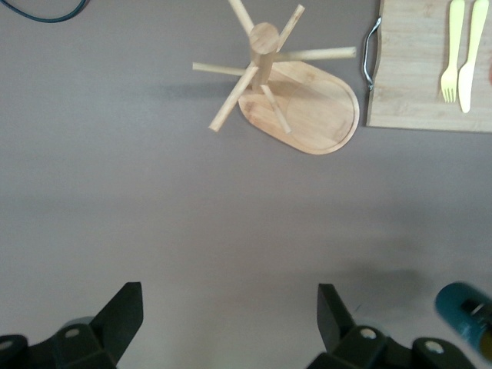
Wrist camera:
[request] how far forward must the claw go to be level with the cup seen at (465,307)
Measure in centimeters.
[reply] About 27 centimeters along the axis.
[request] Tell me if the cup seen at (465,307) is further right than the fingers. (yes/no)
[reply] Yes.
